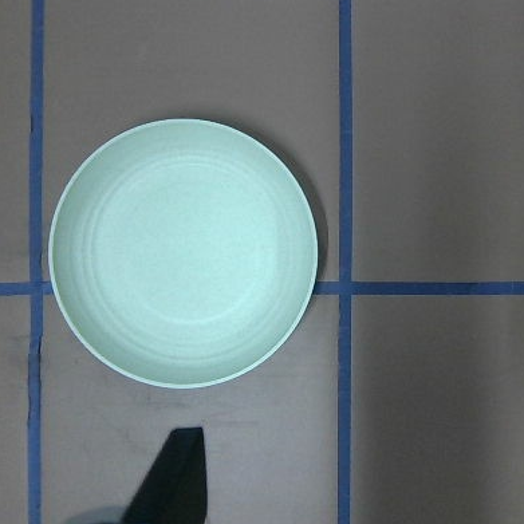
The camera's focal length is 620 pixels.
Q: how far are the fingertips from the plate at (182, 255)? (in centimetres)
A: around 35.5 centimetres
